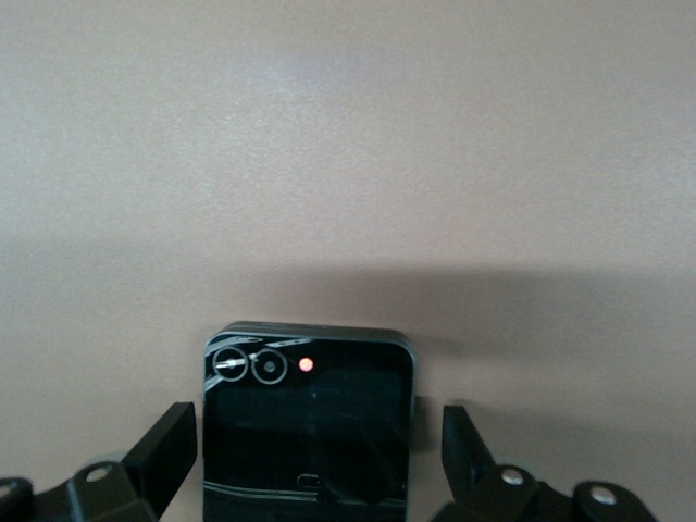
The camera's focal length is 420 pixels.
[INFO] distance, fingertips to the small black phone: 3 cm
